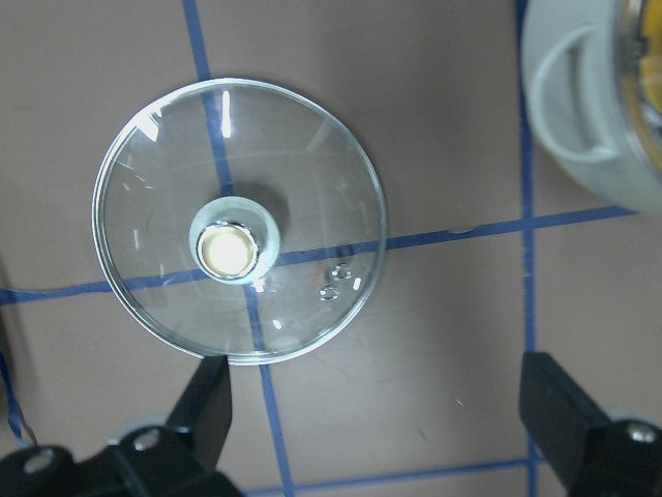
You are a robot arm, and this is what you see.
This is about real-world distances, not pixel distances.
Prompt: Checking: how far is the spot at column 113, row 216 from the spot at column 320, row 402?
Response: About 243mm.

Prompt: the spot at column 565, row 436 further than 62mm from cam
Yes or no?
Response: Yes.

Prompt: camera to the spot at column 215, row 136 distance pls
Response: The spot at column 215, row 136 sits about 379mm away.

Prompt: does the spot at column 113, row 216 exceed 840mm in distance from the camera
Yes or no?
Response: No.

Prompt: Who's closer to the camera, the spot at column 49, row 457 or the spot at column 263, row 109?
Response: That's the spot at column 49, row 457.

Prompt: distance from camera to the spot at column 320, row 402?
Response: Its depth is about 449mm.

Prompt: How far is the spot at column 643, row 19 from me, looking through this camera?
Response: The depth is 234mm.

